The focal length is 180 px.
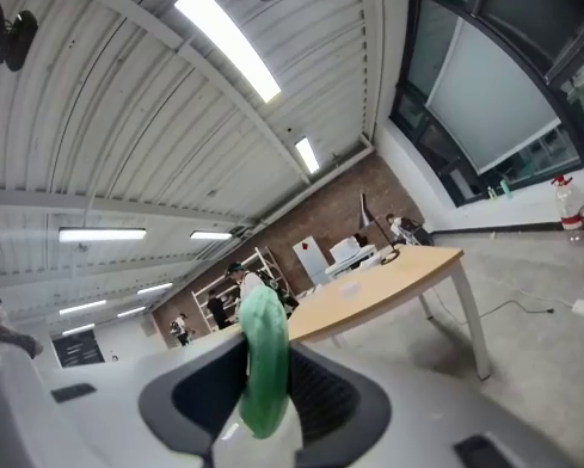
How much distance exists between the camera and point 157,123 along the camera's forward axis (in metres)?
1.391

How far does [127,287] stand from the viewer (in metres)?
3.882

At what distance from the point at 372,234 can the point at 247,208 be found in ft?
10.488

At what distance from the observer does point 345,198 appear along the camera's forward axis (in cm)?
463.7

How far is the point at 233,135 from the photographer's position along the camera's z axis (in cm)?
219.3

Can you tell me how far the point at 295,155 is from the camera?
3.515 m

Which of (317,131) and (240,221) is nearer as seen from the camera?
(317,131)

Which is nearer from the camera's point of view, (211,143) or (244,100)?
(244,100)

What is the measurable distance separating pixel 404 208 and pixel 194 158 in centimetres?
461.7

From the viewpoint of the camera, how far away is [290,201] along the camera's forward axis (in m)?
4.626

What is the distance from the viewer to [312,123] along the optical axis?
285.5 centimetres

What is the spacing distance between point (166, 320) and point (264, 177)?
5807 mm

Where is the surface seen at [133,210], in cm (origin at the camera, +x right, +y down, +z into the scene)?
(-216.2, -36.2, 193.0)

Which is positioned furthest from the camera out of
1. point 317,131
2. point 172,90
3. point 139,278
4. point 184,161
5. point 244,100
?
point 139,278

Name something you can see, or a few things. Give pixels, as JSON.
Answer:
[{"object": "soap", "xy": [263, 350]}]

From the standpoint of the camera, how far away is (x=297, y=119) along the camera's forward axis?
259.9cm

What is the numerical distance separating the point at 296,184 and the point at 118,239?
423.8 centimetres

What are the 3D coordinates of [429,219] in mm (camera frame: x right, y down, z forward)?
(3255, -388, 3839)
